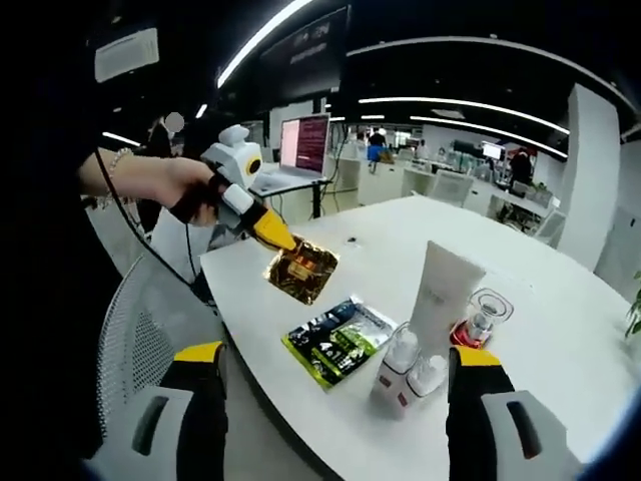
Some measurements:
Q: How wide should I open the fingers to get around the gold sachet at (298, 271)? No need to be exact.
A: Around 6 cm
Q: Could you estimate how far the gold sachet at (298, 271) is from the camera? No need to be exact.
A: Around 22 cm
